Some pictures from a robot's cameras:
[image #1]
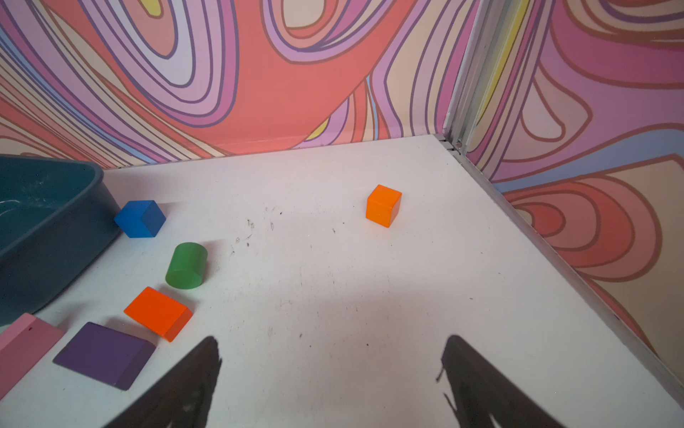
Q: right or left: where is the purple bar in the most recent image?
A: left
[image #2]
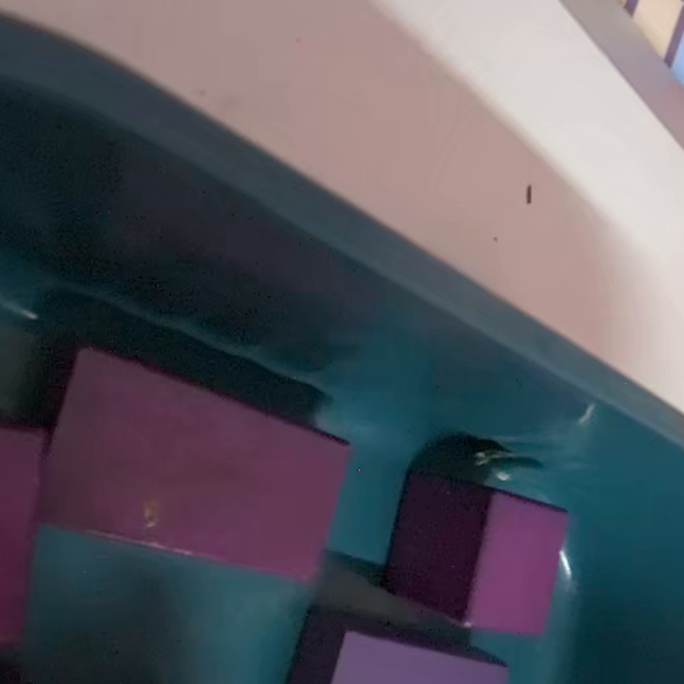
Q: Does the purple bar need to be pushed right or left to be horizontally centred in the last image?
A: right
